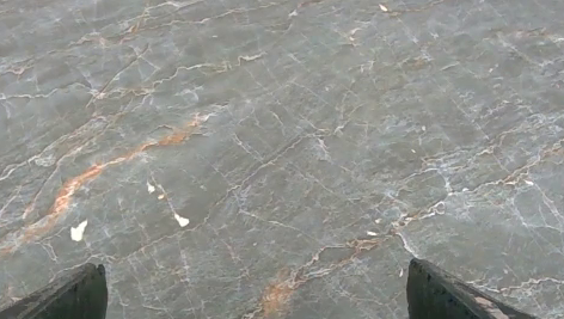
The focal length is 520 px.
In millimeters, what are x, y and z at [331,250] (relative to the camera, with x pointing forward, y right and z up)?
(224, 21, -40)

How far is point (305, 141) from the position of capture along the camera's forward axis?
259mm

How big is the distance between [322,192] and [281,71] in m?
0.081

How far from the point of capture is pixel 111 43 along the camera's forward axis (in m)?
0.303

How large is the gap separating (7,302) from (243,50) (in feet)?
0.581

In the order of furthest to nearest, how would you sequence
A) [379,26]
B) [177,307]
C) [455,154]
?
1. [379,26]
2. [455,154]
3. [177,307]

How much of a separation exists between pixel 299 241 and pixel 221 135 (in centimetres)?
7.1

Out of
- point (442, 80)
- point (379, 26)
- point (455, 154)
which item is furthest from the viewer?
point (379, 26)

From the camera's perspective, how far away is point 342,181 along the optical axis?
0.245 m

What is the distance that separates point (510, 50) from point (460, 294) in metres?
0.220

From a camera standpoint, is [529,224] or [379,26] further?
[379,26]

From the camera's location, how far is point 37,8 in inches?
12.71

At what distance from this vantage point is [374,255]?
0.728 feet

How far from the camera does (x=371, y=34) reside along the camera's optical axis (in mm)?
304

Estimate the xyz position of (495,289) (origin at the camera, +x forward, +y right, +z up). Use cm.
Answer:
(21.2, 8.8, -5.4)

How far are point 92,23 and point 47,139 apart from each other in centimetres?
8.8

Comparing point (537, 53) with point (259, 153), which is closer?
point (259, 153)

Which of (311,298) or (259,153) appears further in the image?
(259,153)

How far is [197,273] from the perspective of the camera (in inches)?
8.56

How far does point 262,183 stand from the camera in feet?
0.803

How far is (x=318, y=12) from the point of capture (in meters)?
0.316

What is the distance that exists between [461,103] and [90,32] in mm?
214

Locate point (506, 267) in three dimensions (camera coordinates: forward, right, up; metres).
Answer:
(0.218, 0.094, -0.046)
